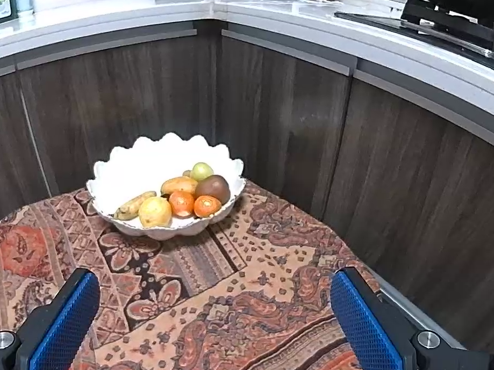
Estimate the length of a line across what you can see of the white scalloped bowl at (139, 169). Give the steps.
Physical size ≈ 27.4 cm
Opposite edges: (91, 197), (242, 176)
Size in the image = √((242 - 91)² + (197 - 176)²) = 152 px
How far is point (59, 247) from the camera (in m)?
0.524
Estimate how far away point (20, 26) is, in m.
0.583
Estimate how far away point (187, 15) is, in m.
0.649
